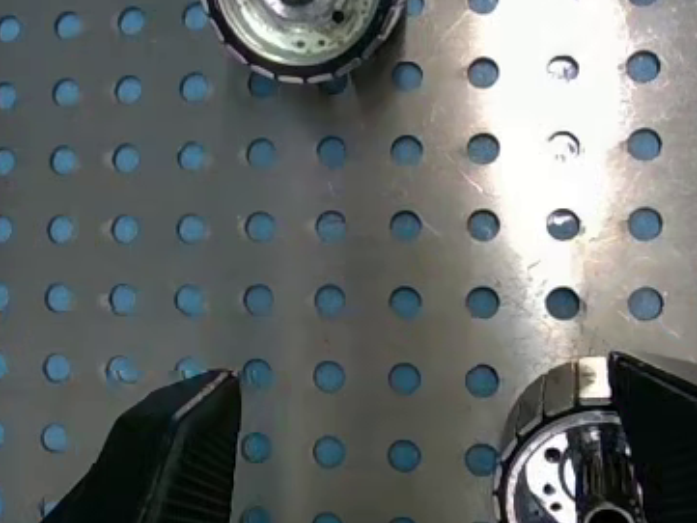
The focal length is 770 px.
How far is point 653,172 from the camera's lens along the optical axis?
0.182m

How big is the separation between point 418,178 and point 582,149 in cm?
4.1

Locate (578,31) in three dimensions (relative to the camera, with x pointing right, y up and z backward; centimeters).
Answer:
(5.6, 5.6, -18.7)

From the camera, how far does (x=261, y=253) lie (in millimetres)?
205

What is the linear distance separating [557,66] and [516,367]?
2.94 inches

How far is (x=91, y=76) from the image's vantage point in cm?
22.0

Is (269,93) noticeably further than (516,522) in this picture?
Yes

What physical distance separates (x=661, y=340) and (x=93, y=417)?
152 mm

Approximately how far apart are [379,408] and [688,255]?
0.084 m

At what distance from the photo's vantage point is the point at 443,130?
0.636ft

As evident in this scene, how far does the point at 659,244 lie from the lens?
0.181 m

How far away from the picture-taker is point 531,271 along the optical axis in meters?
0.187

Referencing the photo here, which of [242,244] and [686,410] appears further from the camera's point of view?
[242,244]

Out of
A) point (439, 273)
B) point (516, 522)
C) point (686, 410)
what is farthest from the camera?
point (439, 273)

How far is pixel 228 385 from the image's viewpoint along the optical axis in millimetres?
102

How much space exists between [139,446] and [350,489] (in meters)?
0.125

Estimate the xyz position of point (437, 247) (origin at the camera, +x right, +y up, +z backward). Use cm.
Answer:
(2.3, 0.3, -19.3)

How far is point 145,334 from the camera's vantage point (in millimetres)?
212

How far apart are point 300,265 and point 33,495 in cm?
10.1

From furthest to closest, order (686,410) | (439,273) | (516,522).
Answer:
(439,273) → (516,522) → (686,410)

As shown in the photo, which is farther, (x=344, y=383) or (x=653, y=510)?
(x=344, y=383)

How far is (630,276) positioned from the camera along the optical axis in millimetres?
181

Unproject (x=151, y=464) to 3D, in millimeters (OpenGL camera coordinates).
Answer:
(-19, -20, -75)
